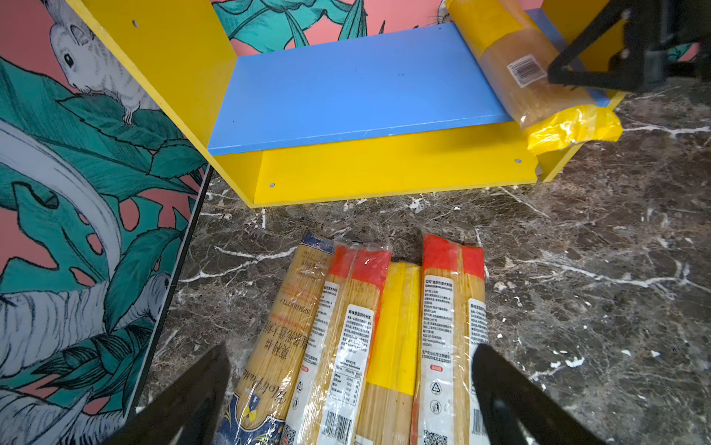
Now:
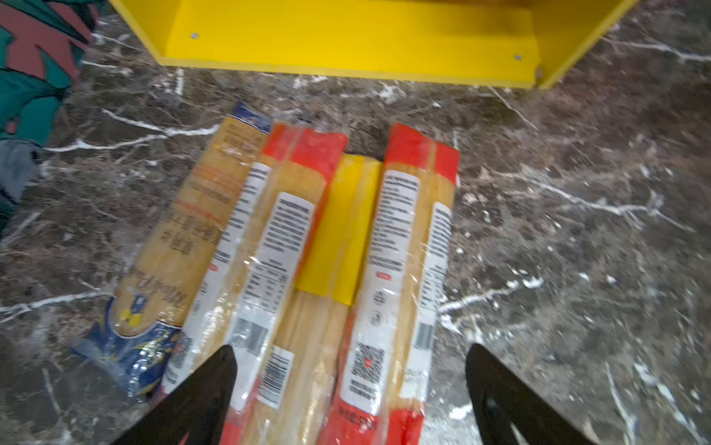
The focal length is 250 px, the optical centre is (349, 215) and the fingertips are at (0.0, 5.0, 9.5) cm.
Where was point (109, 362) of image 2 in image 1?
out of view
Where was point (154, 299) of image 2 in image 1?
[264, 398]
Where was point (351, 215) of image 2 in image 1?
[402, 315]
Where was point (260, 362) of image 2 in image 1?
out of view
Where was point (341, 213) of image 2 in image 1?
[394, 314]
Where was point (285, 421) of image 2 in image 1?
out of view
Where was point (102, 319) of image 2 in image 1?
[229, 416]
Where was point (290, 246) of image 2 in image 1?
[360, 348]
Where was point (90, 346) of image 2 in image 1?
[223, 438]
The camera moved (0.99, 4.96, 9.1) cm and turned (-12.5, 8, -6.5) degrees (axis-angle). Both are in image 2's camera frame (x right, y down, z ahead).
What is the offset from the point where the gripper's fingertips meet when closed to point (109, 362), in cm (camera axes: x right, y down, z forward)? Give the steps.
In image 1: out of view, so can't triangulate
Depth ≈ 19.8 cm
Right of the camera ≈ -19.1 cm
Down from the camera ≈ 10.9 cm
From the fingertips = (right, down, depth) − fingertips = (-19.1, 10.9, 19.8) − (0.0, 5.0, 9.5) = (-19.1, 5.9, 10.3) cm
Between the fingers? no
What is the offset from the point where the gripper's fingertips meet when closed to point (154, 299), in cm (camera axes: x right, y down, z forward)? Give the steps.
In image 1: (264, 398)
Lens distortion: small
Corrected for the turn = (264, 398) rotated by (12.5, -8, 6.5) degrees = (219, 321)
Shift in x = 219 − 154 = 65 px
Pixels from centre = 219 − 349 = -130 px
Depth = (focal length × move right − pixels from centre × move ahead) / shift = (250 × 0.99 − (-130) × 9.1) / 65 = (247.5 − (-1183)) / 65 = 1430.5 / 65 = 22.0 cm
Right of the camera ≈ -17.2 cm
Down from the camera ≈ 7.0 cm
From the fingertips = (right, down, depth) − fingertips = (-17.2, 7.0, 22.0) − (0.0, 5.0, 9.5) = (-17.2, 2.0, 12.5) cm
Between the fingers? no
